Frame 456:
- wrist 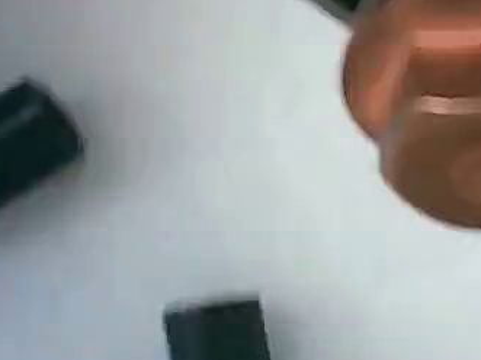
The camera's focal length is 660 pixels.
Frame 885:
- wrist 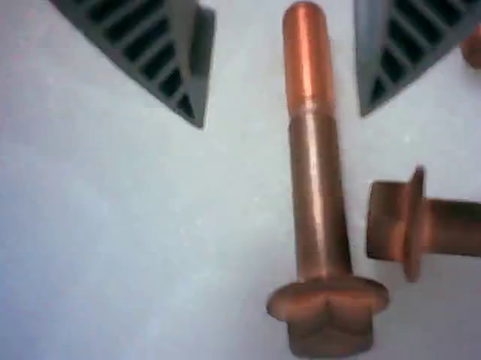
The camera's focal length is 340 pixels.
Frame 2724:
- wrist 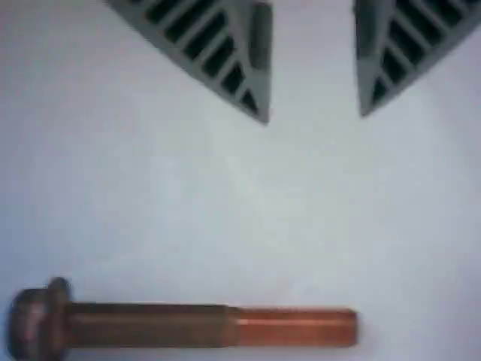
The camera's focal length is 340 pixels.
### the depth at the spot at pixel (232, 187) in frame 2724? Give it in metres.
0.203 m

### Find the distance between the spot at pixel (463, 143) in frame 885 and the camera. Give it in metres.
0.145 m

